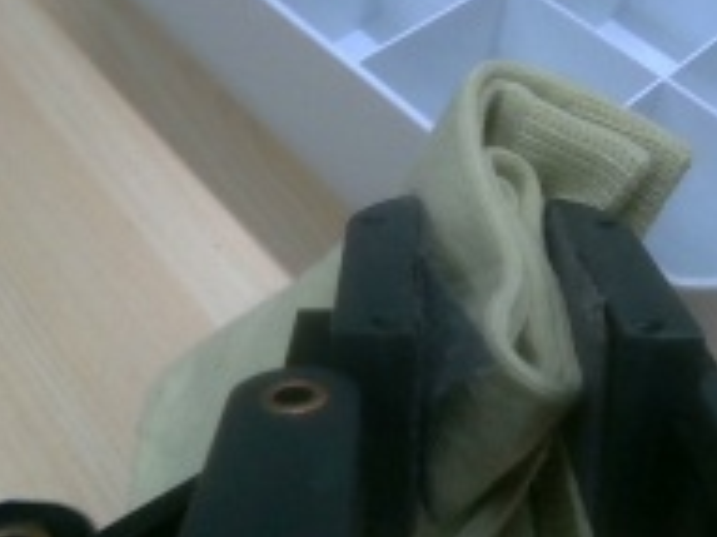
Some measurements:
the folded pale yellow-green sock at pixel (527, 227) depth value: 3.7in
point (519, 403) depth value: 3.2in
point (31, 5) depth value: 13.0in
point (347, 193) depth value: 10.1in
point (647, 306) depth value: 3.0in
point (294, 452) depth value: 2.4in
